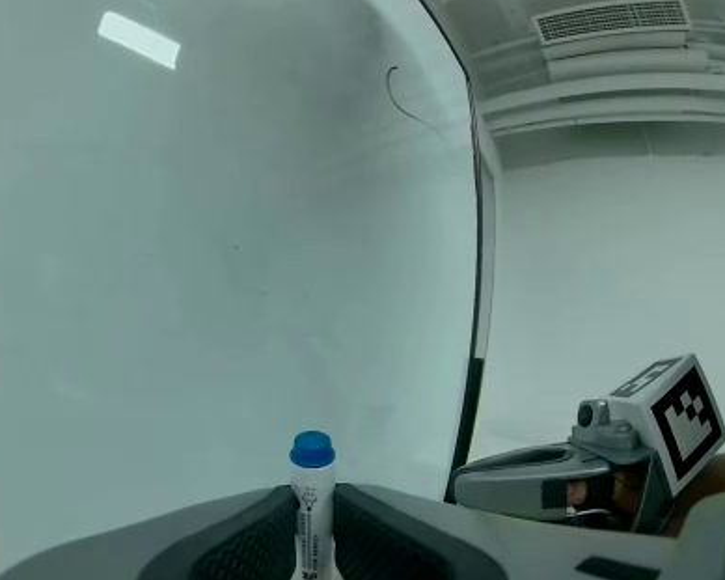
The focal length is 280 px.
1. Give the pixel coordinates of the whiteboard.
(81,256)
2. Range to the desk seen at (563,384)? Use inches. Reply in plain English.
I don't see the desk anywhere in the frame.
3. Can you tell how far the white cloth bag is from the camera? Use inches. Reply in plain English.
I can't tell, because I don't see any white cloth bag.
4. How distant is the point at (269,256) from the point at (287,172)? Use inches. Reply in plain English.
A straight line from the point at (287,172) to the point at (269,256) would be 1.9 inches long.
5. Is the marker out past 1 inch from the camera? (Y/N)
Y.
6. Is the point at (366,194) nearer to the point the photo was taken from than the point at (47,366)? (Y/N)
N.
